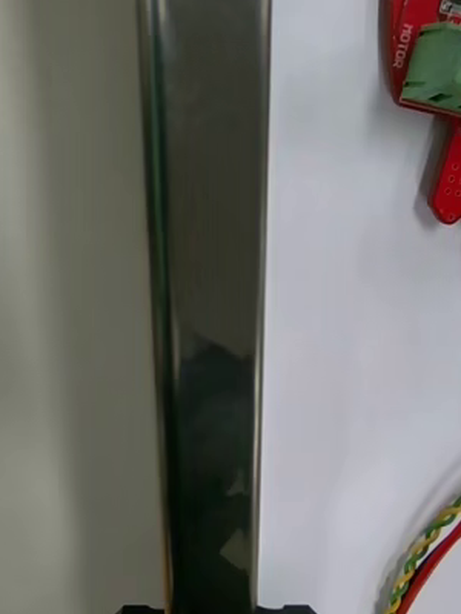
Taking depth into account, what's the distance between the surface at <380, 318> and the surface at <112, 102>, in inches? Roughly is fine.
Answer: approximately 3 in
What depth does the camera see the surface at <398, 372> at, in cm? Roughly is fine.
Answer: approximately 14 cm
